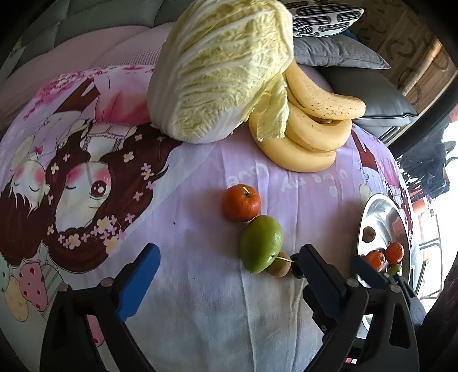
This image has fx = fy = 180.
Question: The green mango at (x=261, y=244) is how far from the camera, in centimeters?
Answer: 14.4 cm

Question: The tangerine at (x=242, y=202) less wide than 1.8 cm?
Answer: No

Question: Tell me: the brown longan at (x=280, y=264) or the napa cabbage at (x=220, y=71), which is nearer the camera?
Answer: The napa cabbage

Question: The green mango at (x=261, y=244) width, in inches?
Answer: 1.5 in

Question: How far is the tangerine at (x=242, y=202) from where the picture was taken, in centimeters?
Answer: 15.8 cm

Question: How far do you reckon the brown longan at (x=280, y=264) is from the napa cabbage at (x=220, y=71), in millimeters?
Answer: 168 mm

